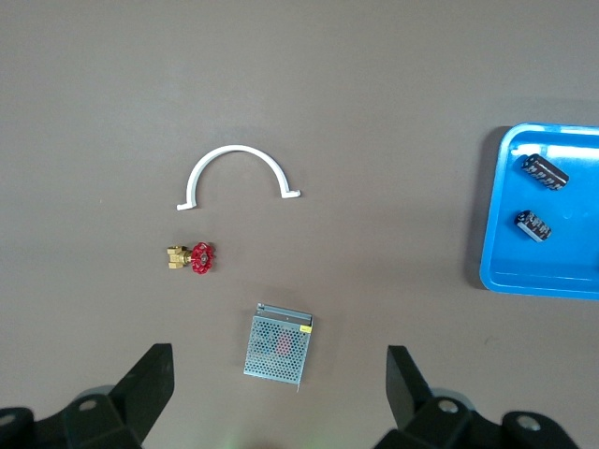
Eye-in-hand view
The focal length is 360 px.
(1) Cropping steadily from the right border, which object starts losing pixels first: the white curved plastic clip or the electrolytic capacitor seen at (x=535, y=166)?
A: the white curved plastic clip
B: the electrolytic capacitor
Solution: B: the electrolytic capacitor
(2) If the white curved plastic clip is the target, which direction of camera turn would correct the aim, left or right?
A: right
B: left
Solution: B: left
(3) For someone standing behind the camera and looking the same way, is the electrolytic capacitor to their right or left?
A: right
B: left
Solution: A: right
